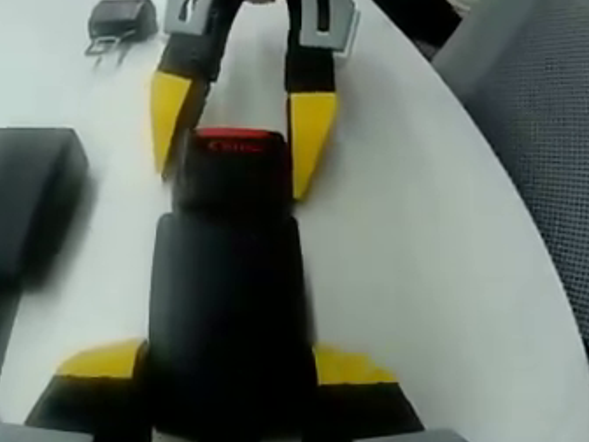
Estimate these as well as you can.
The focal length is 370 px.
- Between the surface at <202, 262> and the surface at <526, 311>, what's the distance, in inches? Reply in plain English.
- About 6.4 inches.
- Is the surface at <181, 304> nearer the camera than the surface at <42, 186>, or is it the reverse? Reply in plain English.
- That would be the surface at <181, 304>.
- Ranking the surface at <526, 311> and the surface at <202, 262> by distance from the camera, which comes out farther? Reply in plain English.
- The surface at <526, 311>.
